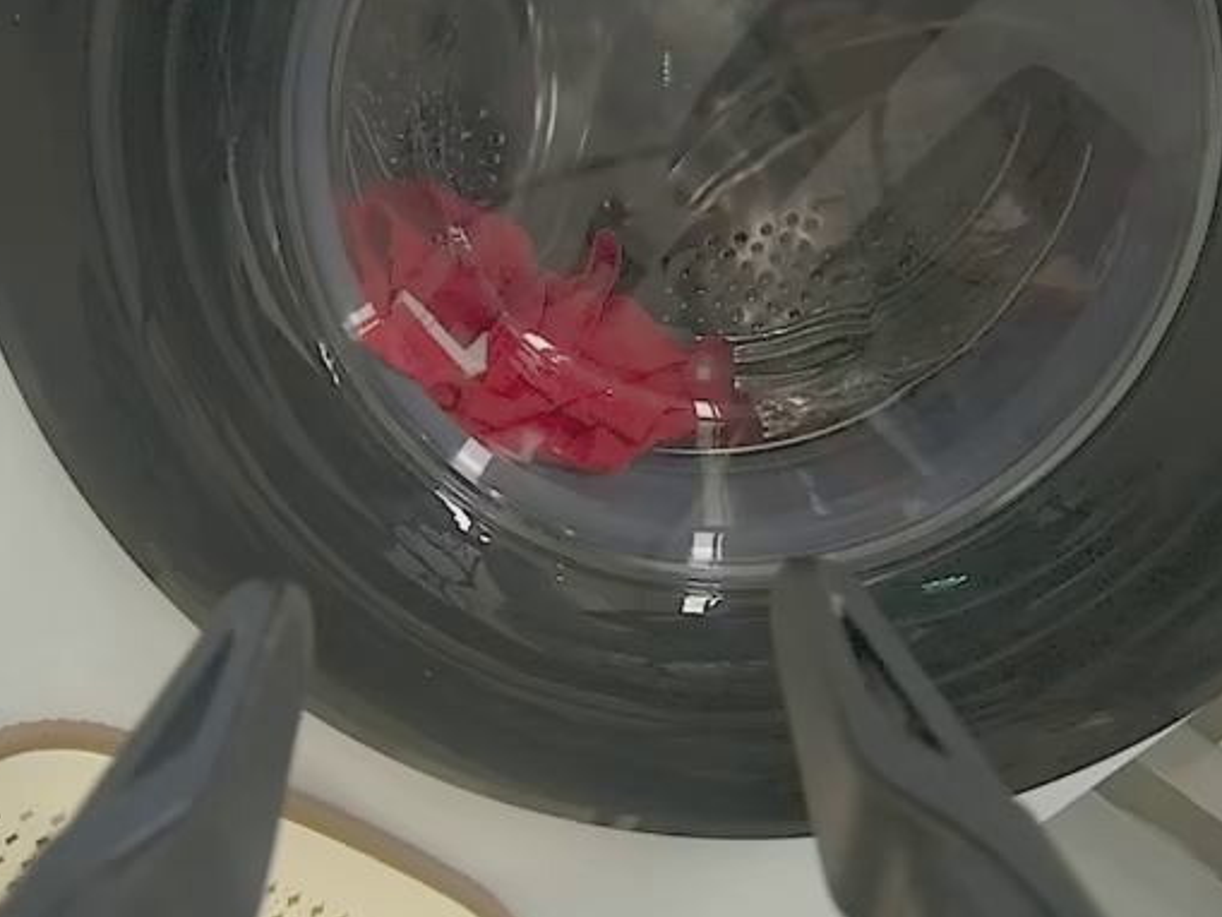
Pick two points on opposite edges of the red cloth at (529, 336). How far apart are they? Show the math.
Physical size: about 14.3 cm
Endpoints: (364, 292), (735, 391)
Size in pixels = sqrt((735 - 364)^2 + (391 - 292)^2) = 384 px
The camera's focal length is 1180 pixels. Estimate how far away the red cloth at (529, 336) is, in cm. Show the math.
Depth = focal length * physical size / size in pixels = 1180 * 14.3 / 384 = 43.9 cm
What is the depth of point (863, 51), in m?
0.37
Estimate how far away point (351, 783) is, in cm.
48.6
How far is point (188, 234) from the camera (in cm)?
35.8
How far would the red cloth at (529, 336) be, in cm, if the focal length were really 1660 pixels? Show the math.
Depth = focal length * physical size / size in pixels = 1660 * 14.3 / 384 = 61.8 cm
